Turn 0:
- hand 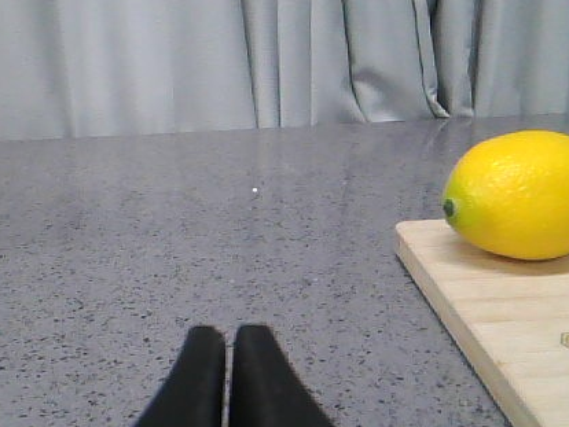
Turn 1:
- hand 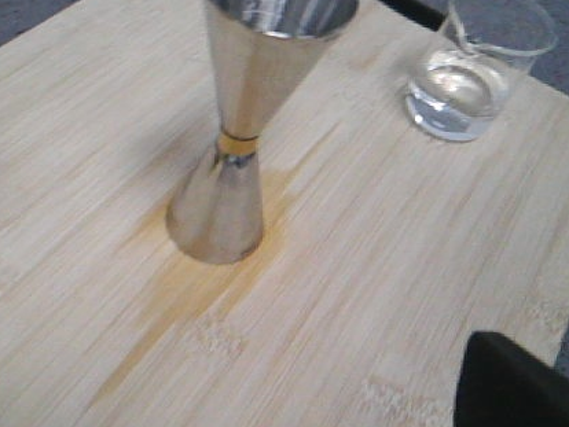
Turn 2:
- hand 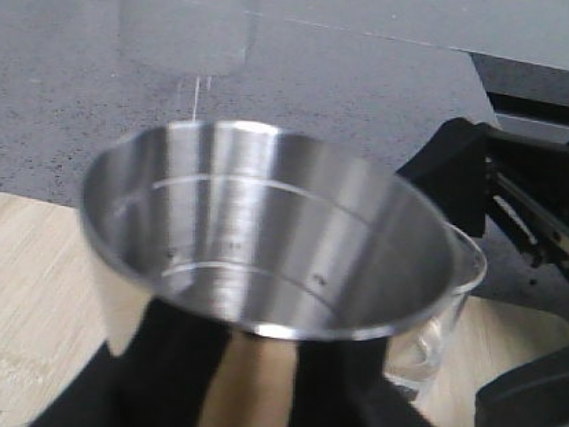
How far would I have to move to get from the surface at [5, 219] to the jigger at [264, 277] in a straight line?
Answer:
Straight line: 9.1 inches.
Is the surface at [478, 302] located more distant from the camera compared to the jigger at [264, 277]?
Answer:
Yep.
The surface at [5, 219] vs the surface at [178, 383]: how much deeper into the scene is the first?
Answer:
9.0 inches.
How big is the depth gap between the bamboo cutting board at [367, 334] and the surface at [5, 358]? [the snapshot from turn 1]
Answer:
Roughly 1.6 inches farther from the camera.
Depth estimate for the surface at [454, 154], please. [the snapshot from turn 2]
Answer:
Somewhere near 11.2 inches.
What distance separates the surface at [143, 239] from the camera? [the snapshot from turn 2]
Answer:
The camera is 3.9 inches from the surface at [143, 239].
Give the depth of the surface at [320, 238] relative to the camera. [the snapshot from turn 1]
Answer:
11.3 inches from the camera.
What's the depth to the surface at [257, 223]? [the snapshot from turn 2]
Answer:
I'd say 4.2 inches.
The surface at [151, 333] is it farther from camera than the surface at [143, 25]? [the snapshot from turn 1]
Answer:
Nope.
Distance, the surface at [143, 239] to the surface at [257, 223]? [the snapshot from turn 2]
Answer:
About 0.7 inches.
